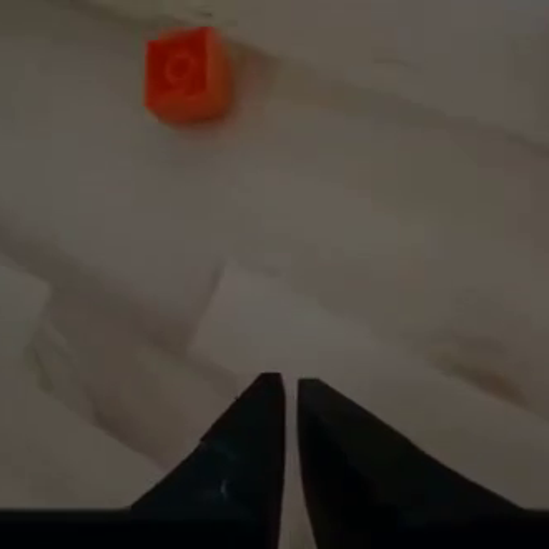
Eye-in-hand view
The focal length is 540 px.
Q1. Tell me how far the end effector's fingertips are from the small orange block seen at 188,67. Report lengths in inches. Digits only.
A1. 7.0

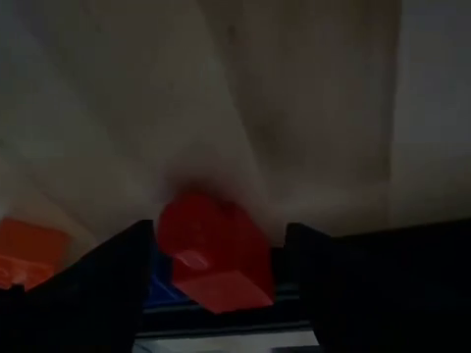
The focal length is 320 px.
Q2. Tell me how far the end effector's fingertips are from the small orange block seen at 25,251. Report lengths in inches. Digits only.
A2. 4.0

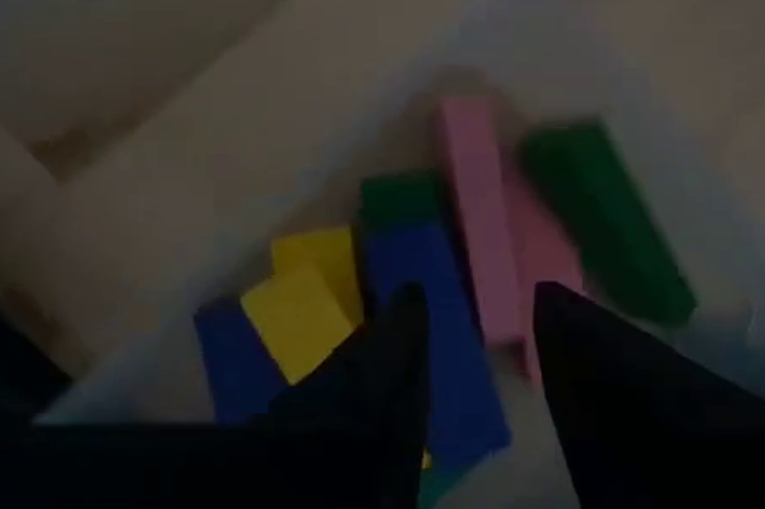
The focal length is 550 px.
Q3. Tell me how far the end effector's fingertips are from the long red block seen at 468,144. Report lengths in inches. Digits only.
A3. 2.6

